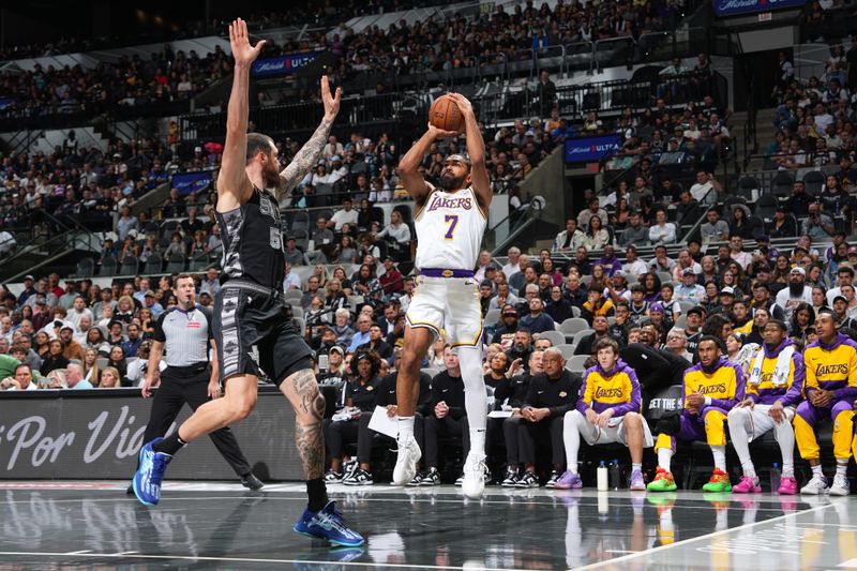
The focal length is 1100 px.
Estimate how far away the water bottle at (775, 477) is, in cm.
1051.6
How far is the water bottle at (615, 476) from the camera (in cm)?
1100.8
